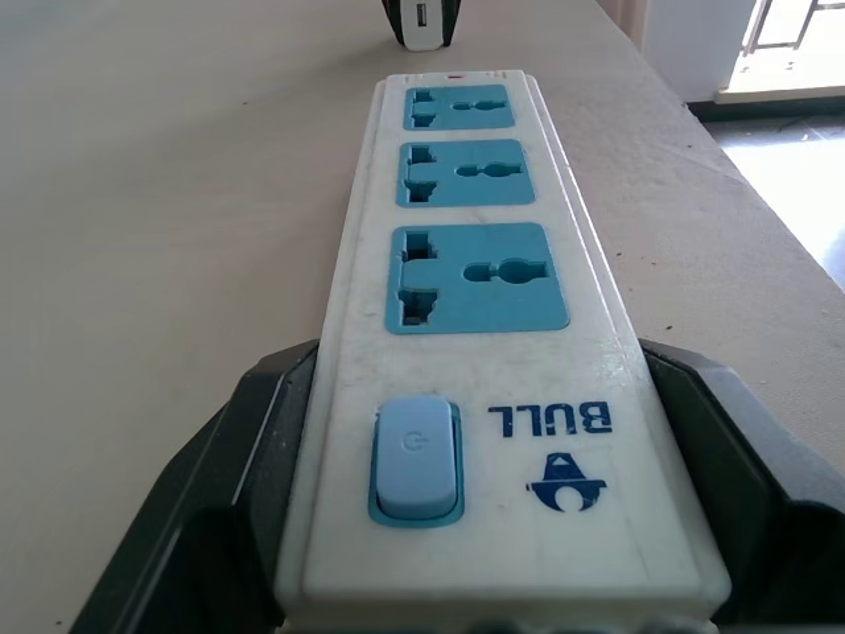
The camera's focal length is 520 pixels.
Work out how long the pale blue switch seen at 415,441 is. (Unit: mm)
18 millimeters
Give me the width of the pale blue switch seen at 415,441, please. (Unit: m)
0.011 meters
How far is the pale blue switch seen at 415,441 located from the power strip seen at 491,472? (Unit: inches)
0.5 inches
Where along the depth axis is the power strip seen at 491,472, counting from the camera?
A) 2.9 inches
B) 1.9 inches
A
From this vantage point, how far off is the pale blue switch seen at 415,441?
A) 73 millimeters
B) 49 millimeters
A
